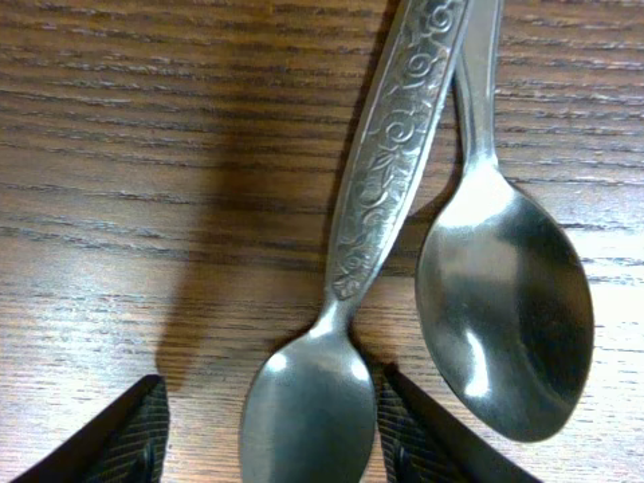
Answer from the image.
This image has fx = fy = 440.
[request] Are my fingertips within 1 inch of the spoon at pixel 503,295?
[reply] no
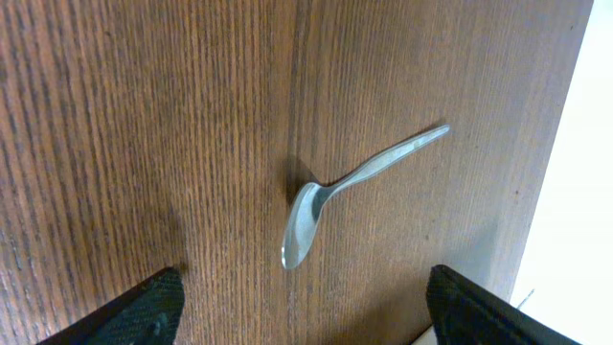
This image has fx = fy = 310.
[request] Are my fingertips within 4 inches of the slim plain silver spoon?
[reply] yes
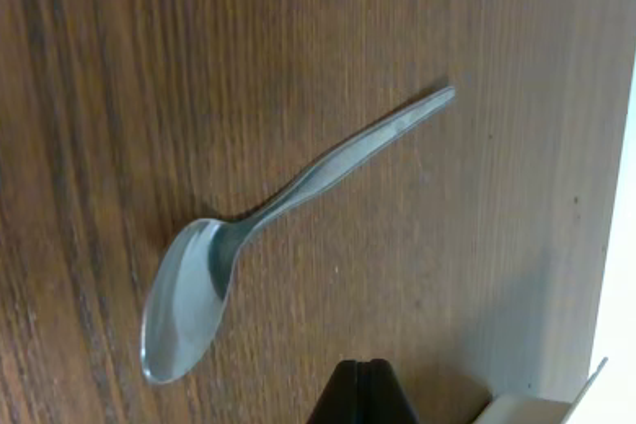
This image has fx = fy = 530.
[request] Are my fingertips within 4 inches of the slim plain silver spoon?
[reply] yes
